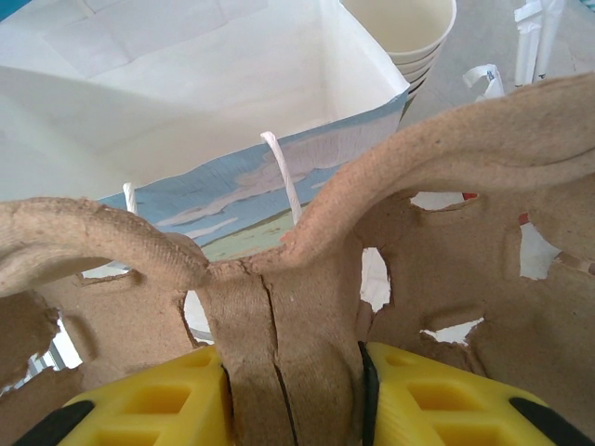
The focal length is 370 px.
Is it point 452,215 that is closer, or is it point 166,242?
point 166,242

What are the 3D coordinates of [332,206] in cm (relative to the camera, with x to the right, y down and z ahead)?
(0.7, -0.3, 6.4)

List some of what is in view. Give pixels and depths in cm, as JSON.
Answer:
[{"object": "brown pulp cup carrier", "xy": [289, 307], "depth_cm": 6.8}]

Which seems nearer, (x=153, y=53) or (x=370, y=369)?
(x=370, y=369)

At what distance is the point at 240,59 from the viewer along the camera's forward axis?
268 mm

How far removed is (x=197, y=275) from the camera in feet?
0.212

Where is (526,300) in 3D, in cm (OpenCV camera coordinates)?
(6.0, 2.0, 9.3)

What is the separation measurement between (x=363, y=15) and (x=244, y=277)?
315 millimetres

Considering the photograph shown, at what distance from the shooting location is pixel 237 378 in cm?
7.1

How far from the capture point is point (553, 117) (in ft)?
0.199

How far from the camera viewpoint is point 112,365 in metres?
0.097

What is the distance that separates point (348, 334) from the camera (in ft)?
0.235

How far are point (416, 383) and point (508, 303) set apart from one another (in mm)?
42

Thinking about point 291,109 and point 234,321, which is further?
point 291,109

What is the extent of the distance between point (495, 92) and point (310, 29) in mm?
134

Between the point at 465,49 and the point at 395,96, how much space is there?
0.376 meters

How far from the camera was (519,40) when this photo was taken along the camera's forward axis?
0.826 feet

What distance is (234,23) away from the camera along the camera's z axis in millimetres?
237
